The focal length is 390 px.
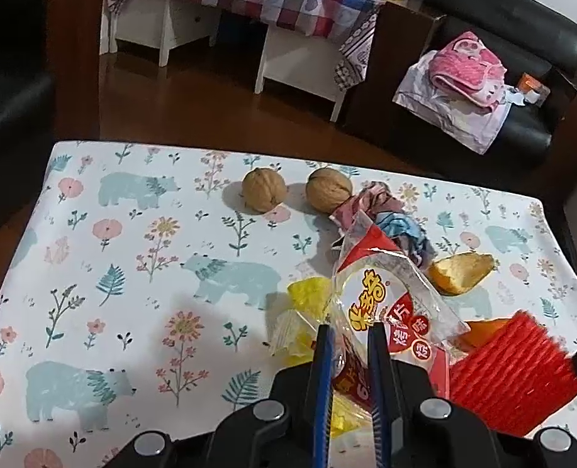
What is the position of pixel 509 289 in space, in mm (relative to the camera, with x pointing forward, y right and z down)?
(299, 192, 50)

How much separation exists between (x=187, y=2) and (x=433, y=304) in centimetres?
186.1

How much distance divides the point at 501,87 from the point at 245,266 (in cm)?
129.3

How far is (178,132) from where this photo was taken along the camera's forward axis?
1.30m

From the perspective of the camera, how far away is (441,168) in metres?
1.35

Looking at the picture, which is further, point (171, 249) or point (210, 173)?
point (210, 173)

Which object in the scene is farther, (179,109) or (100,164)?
(179,109)

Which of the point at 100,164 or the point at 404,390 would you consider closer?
the point at 404,390

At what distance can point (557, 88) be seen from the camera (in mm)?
1171

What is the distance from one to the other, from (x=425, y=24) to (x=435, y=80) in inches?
7.76

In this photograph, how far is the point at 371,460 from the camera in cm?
18.0

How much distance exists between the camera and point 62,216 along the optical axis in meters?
0.26

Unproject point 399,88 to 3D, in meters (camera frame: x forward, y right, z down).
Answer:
(1.217, 0.366, -0.501)

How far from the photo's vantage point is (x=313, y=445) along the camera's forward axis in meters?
0.07

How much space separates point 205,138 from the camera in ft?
4.26

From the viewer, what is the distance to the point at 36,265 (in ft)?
0.73

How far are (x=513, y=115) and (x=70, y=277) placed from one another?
1358 millimetres
